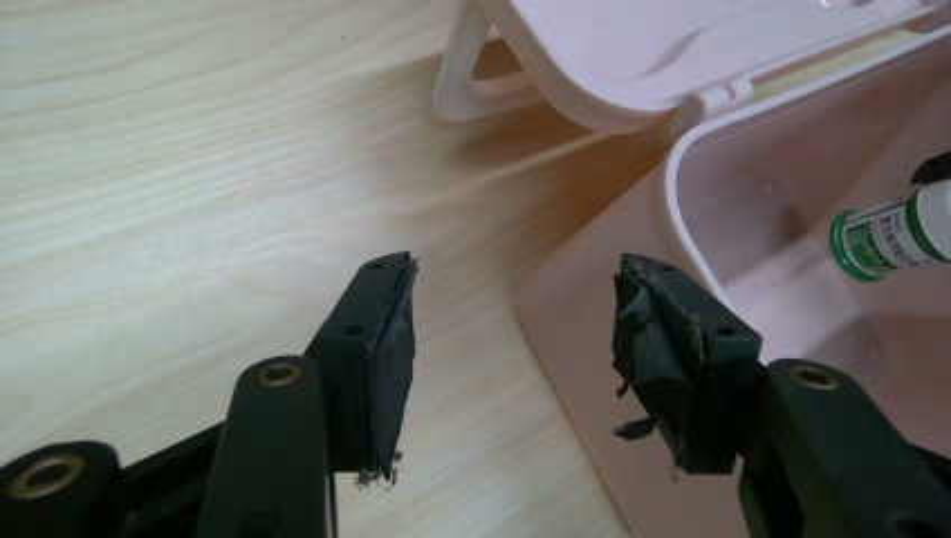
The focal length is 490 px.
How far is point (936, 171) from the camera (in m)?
0.208
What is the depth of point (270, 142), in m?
0.230
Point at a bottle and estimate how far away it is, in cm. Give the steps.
Location: (891, 234)
Edge pixels: (887, 204), (905, 267)
Span in pixels = √((905 - 887)² + (267 - 204)²) = 66 px
Real span ≈ 3.1 cm
Depth = focal length · real span / span in pixels = 490 · 3.1 / 66 = 23.0 cm
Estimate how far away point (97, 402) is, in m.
0.183
